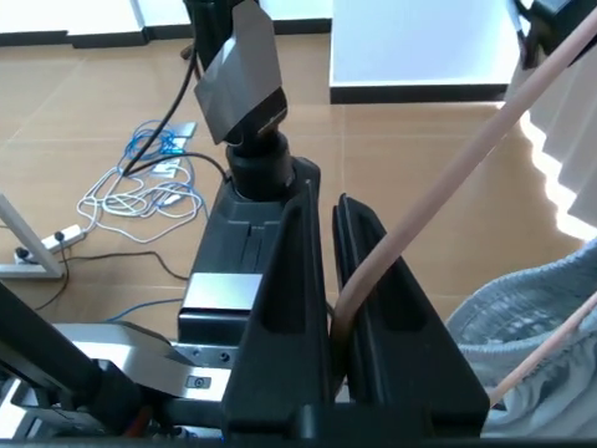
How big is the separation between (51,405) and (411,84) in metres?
2.05

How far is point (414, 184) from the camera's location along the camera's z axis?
5.177ft

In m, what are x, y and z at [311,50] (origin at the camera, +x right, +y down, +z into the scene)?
(0.080, -1.048, 2.459)

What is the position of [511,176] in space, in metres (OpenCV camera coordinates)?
(0.820, -0.183, 1.560)

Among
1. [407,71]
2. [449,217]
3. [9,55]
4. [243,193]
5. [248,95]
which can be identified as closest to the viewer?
[248,95]

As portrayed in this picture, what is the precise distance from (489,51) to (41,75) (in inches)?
105.80

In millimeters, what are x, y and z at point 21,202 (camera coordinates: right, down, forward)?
(-1196, -94, 1745)

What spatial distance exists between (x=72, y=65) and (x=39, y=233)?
5.312ft

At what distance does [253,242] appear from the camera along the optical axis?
52.5 centimetres

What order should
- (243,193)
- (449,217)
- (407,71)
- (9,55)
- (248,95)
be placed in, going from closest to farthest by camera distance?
(248,95) < (243,193) < (449,217) < (407,71) < (9,55)

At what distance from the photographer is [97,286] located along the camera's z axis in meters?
1.38

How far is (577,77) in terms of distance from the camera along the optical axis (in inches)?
48.65

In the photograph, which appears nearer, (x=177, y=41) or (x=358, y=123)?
(x=358, y=123)

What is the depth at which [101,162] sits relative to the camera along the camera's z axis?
6.088ft

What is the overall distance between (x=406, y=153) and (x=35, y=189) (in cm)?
162.4

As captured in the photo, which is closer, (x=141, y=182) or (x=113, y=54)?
(x=141, y=182)

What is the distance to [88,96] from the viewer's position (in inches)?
91.56

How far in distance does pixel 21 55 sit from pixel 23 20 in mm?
265

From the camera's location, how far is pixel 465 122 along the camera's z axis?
179.3 centimetres

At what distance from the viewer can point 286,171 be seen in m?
0.55

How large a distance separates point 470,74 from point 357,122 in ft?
2.05

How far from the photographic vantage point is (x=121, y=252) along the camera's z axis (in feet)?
4.84

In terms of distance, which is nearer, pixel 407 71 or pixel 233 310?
pixel 233 310
